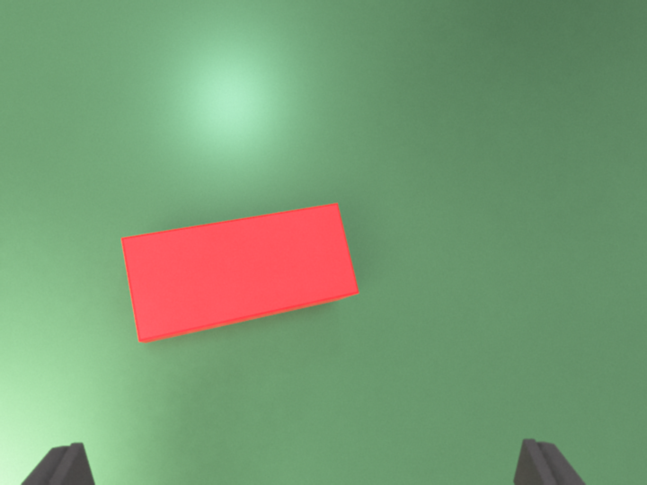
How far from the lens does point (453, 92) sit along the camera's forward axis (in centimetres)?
34.3

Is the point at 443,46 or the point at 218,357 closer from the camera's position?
the point at 218,357

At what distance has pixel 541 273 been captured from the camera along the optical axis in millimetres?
331

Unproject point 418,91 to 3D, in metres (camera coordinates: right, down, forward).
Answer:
(0.064, -0.102, 0.335)

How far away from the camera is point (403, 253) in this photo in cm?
30.8

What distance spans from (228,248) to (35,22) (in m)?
0.175

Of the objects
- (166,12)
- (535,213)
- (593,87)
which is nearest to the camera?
(166,12)

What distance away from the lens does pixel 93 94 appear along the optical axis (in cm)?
27.9

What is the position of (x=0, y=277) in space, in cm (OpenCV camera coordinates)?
(-16.1, 1.7, 24.8)

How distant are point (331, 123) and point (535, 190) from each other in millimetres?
149

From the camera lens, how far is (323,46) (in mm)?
323

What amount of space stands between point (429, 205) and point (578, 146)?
0.132 m

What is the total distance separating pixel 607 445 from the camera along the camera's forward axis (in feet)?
1.043

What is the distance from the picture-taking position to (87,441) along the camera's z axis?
0.244 meters

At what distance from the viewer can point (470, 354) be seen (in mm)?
306

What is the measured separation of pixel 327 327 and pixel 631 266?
0.745 ft

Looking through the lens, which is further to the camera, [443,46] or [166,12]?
[443,46]
